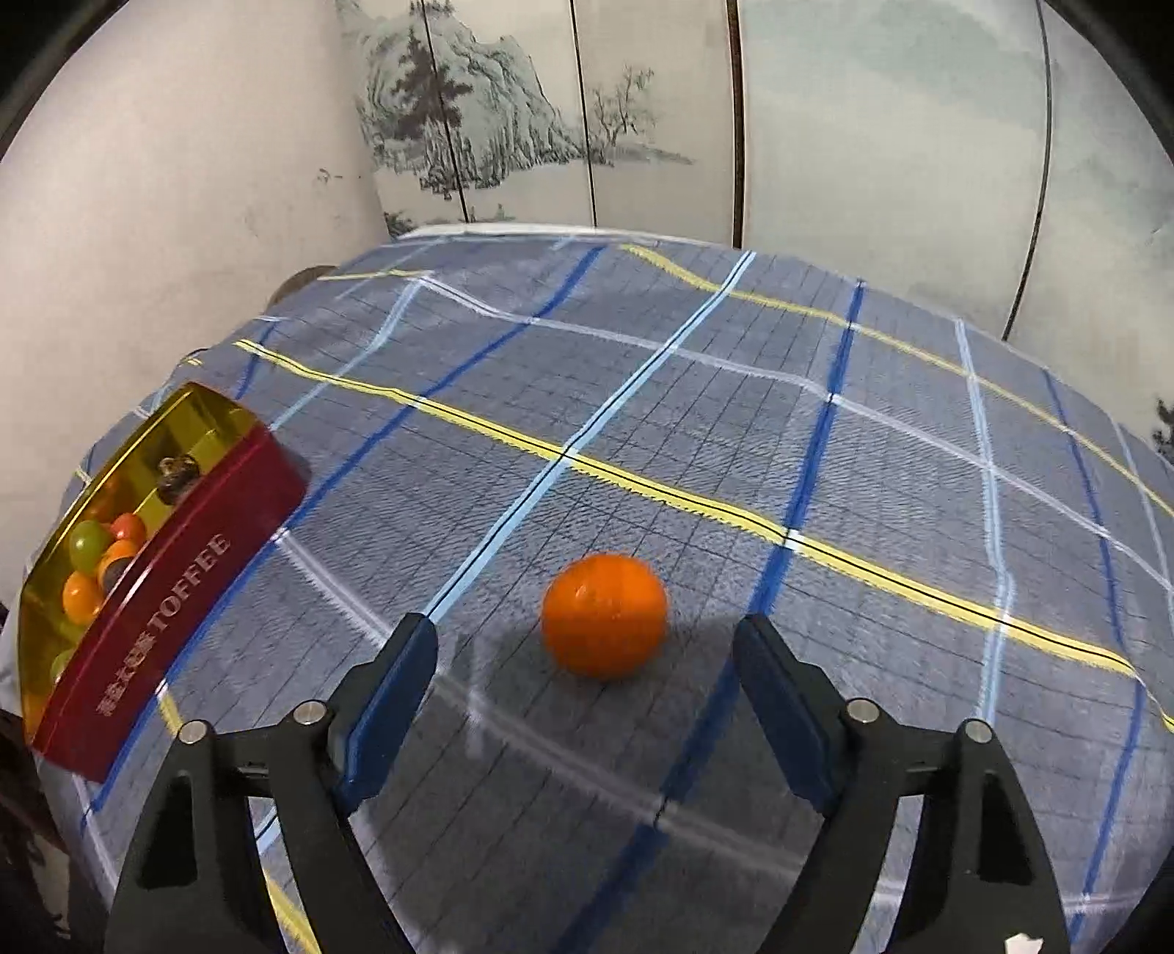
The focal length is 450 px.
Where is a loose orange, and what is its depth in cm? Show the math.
Pixel: (604, 624)
Endpoints: (539, 617), (668, 617)
Size in pixels = 668 - 539 = 129 px
Actual size ≈ 3.7 cm
Depth = focal length * actual size / size in pixels = 450 * 3.7 / 129 = 12.9 cm
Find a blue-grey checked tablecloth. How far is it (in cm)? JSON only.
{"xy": [843, 410], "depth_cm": 21.0}
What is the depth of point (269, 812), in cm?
10.1
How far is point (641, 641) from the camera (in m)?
0.119
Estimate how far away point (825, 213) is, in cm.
53.0
